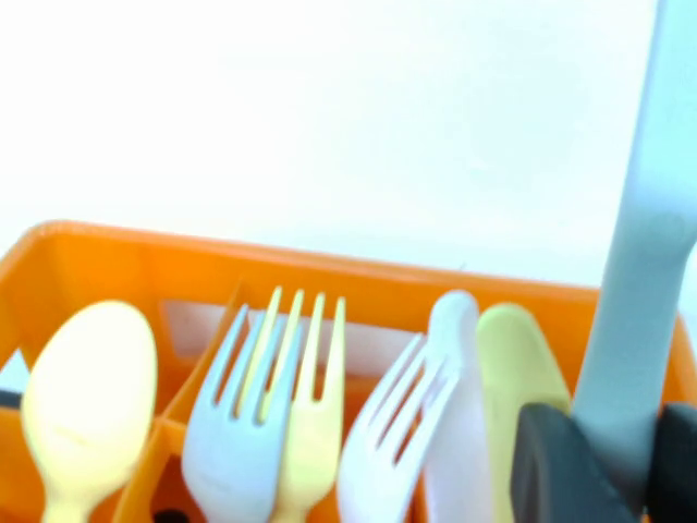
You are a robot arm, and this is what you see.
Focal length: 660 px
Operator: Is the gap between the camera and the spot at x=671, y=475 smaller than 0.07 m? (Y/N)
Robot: N
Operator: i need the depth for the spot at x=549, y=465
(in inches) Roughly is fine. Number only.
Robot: 4
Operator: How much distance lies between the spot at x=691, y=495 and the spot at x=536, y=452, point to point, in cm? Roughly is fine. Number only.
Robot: 3
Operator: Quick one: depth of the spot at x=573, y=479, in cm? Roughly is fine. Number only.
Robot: 9
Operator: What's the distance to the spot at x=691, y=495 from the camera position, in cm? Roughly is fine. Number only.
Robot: 10
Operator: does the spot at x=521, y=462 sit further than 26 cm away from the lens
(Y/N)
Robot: N
